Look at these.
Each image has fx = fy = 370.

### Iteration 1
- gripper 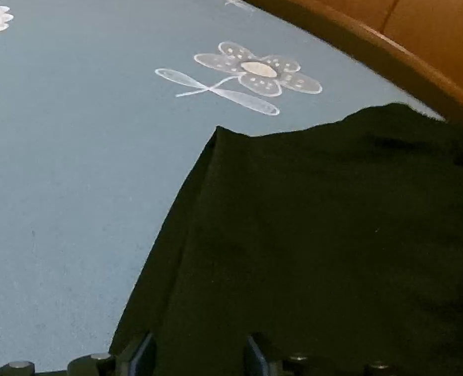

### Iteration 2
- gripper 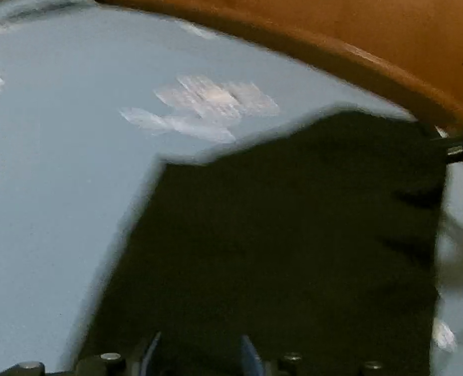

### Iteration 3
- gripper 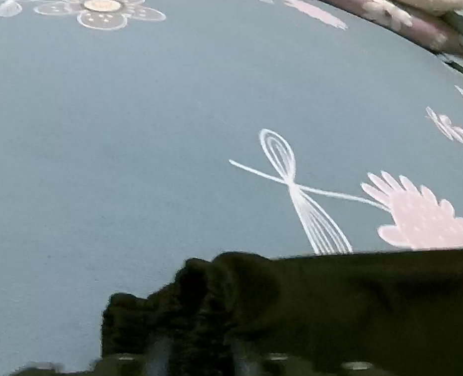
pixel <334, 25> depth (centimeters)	71.5
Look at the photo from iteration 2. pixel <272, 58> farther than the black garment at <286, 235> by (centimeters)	43.4

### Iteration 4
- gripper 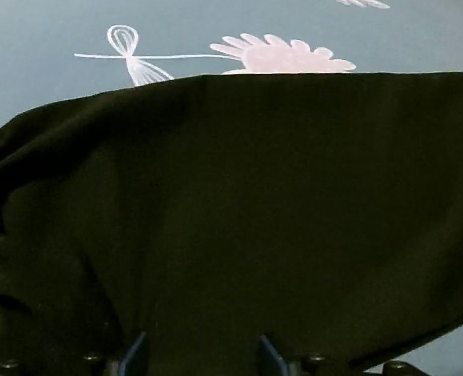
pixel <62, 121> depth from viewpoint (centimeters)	19.1
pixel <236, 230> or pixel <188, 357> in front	pixel <188, 357>
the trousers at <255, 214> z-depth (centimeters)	20.2
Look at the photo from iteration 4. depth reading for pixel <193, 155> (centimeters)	21.5
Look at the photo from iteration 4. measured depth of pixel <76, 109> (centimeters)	19.8
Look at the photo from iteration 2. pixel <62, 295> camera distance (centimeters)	22.3
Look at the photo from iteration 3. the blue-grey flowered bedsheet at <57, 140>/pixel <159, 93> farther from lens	pixel <159, 93>
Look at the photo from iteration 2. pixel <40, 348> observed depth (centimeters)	18.9
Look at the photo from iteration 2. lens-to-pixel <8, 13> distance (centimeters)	71.8
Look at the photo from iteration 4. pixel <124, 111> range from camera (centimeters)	20.5
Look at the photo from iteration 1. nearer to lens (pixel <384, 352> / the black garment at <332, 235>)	pixel <384, 352>
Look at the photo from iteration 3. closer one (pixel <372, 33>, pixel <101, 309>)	pixel <101, 309>
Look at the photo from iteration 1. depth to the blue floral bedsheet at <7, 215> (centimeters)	18.2
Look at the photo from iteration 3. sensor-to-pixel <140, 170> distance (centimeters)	23.7
